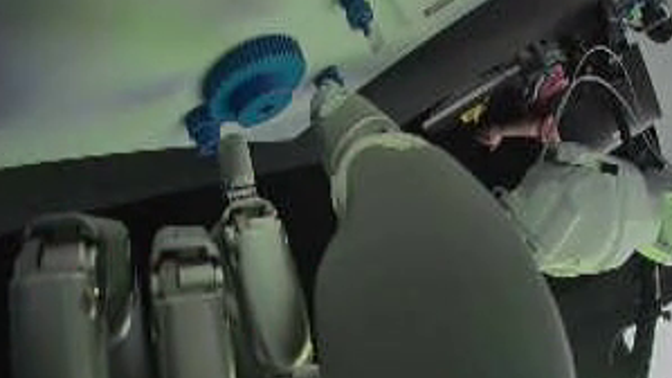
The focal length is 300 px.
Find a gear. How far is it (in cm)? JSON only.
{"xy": [255, 77], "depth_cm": 15.2}
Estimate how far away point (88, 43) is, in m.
0.085
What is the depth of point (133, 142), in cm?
16.6
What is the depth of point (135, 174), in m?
0.222
